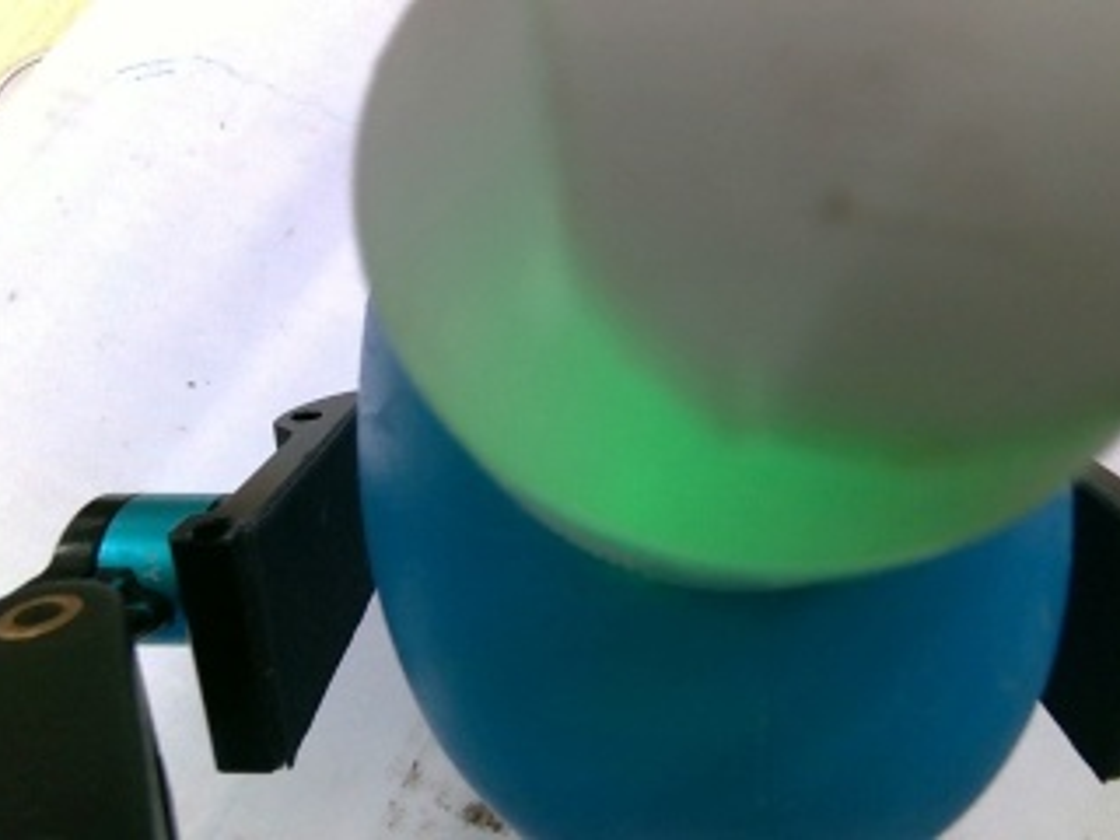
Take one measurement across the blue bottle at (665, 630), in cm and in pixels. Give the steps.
Actual size ~ 7.0 cm
Endpoints: (369, 551), (1022, 726)
Apparent size = sqrt((1022 - 369)**2 + (726 - 551)**2) = 676 px
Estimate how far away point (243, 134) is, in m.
0.258
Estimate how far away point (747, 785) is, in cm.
6.8
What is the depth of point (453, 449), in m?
0.074
